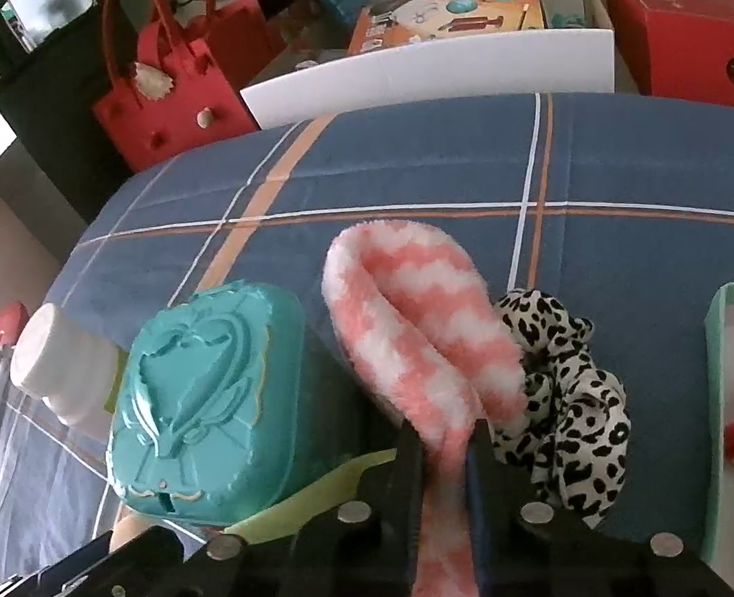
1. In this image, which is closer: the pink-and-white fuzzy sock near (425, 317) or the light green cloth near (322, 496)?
light green cloth
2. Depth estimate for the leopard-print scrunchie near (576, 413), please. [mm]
109
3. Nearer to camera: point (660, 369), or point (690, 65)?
point (660, 369)
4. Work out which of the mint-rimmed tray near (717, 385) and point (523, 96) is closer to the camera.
mint-rimmed tray near (717, 385)
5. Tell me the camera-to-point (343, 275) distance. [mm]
135
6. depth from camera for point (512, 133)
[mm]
270
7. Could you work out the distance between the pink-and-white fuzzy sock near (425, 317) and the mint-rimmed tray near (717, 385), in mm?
109
